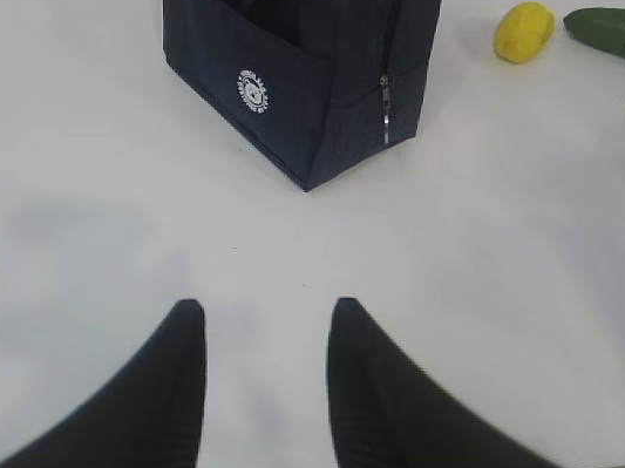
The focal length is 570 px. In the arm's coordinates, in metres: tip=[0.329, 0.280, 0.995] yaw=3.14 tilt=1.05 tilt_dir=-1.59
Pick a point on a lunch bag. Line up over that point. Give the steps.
Lunch bag: pixel (304, 31)
Where the gripper would land: below the picture
Gap right in the picture ≈ 0.029 m
Gap up in the picture ≈ 0.248 m
Picture right, in the arm's axes = (cos(yaw), sin(yaw)) = (cos(3.14), sin(3.14)) = (-1.000, 0.002)
Picture up, in the arm's axes = (-sin(yaw), cos(yaw)) = (-0.002, -1.000)
Move = gap right × picture right + gap up × picture up = 0.029 × (-1.000, 0.002) + 0.248 × (-0.002, -1.000) = (-0.029, -0.248) m
New position = tip + move = (0.329, 0.280) + (-0.029, -0.248) = (0.300, 0.032) m
Distance to move = √((-0.029)² + (-0.248)²) = 0.250 m
Lined up to begin with (within 0.02 m)? 0.250 ≥ 0.02, so no
